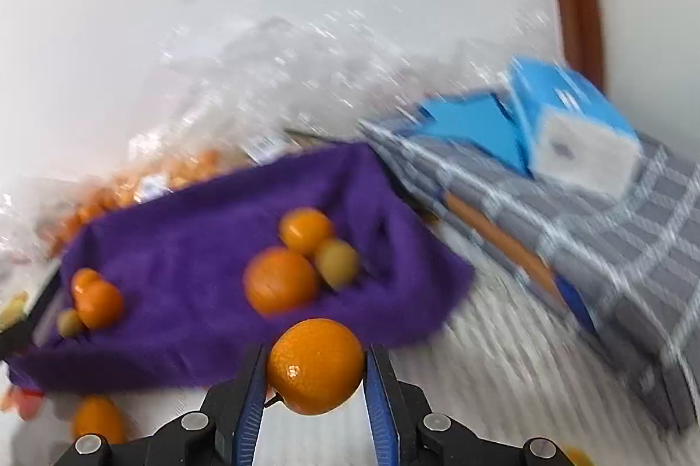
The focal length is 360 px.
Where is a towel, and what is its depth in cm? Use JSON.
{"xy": [178, 252], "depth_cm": 30.6}
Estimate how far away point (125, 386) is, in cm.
19.6
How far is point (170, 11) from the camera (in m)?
0.363
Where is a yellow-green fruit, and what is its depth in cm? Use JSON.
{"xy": [336, 259], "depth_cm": 20.8}
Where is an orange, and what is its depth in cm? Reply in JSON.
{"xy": [316, 361], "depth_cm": 10.4}
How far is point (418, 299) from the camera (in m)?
0.164
